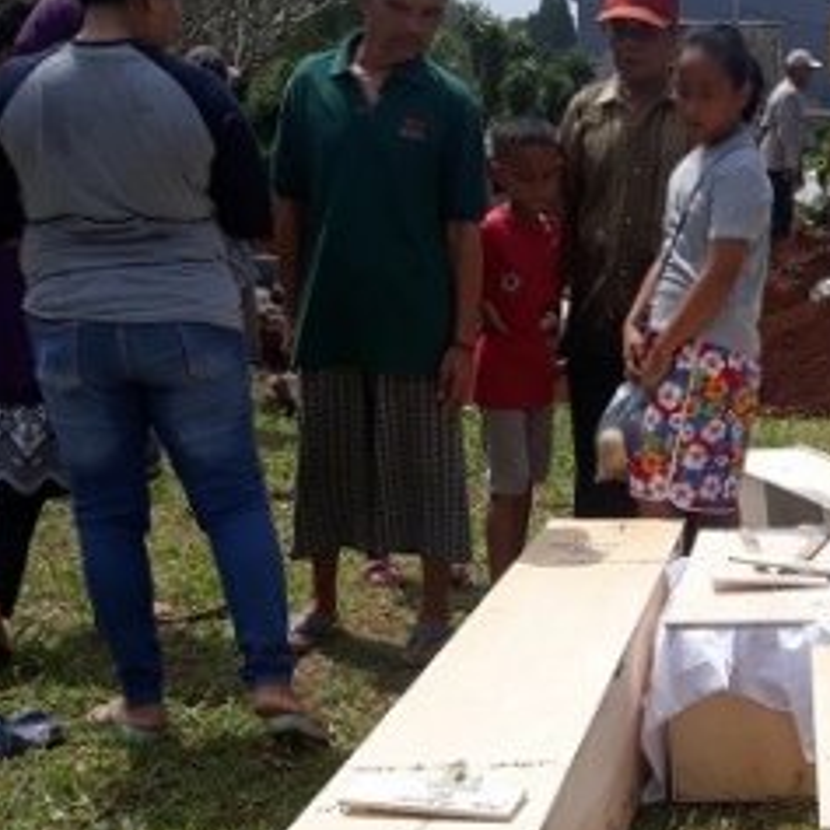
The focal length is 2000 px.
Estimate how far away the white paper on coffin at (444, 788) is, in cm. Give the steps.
Endpoints: (344, 789), (527, 798)
True size ≈ 27.6 cm
Apparent size = √((527 - 344)² + (798 - 789)²) = 183 px
Depth = focal length × true size / apparent size = 2000 × 27.6 / 183 = 301.6 cm
